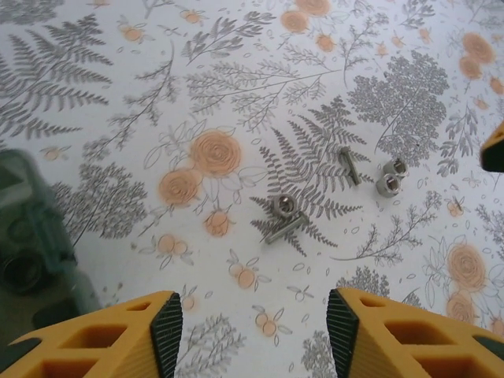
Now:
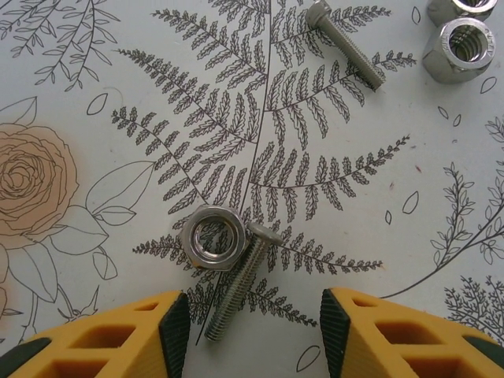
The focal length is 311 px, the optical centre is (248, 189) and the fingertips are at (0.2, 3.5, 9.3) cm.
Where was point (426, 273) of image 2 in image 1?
[352, 257]
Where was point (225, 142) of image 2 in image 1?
[297, 176]
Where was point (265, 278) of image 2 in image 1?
[294, 230]
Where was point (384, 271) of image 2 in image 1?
[337, 249]
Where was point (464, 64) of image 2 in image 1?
[389, 190]
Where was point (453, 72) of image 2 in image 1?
[385, 192]
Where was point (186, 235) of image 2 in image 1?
[275, 199]
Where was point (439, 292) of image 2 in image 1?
[354, 267]
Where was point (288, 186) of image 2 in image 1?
[314, 202]
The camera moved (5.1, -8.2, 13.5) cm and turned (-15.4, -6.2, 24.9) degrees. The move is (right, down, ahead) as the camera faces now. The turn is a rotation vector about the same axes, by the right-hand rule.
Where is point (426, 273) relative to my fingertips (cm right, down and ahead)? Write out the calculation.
Same point in image 1: (352, 257)
Lens distortion: small
Without the rotation = (352, 257) rotated by (15.4, 6.2, -24.9) degrees = (392, 116)
Shift in y = 116 - 273 = -157 px
Pixels from centre = 116 - 189 = -73 px
Depth = (focal length × move down - pixels from centre × move ahead) / shift = (311 × (-8.2) - (-73) × 13.5) / (-157) = (-2550.2 - (-985.5)) / (-157) = -1564.7 / (-157) = 10.0 cm
Right of the camera = (x - centre x) × depth / focal length = (426 - 248) × 10.0 / 311 = 5.7 cm
Down from the camera = (y - centre y) × depth / focal length = (273 - 189) × 10.0 / 311 = 2.7 cm
From the fingertips = (right, down, depth) - fingertips = (5.7, 2.7, 10.0) - (0.2, 3.5, 9.3) = (5.5, -0.8, 0.7) cm
Between the fingers? no
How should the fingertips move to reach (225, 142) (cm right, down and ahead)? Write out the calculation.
Same point in image 1: (297, 176)
Lens distortion: small
Without the rotation = (297, 176) rotated by (15.4, 6.2, -24.9) degrees = (305, 61)
Shift in y = 61 - 142 = -81 px
Pixels from centre = 61 - 189 = -128 px
Depth = (focal length × move down - pixels from centre × move ahead) / shift = (311 × (-8.2) - (-128) × 13.5) / (-81) = (-2550.2 - (-1728)) / (-81) = -822.2 / (-81) = 10.2 cm
Right of the camera = (x - centre x) × depth / focal length = (225 - 248) × 10.2 / 311 = -0.8 cm
Down from the camera = (y - centre y) × depth / focal length = (142 - 189) × 10.2 / 311 = -1.5 cm
From the fingertips = (right, down, depth) - fingertips = (-0.8, -1.5, 10.2) - (0.2, 3.5, 9.3) = (-1.0, -5.0, 0.9) cm
Between the fingers? no
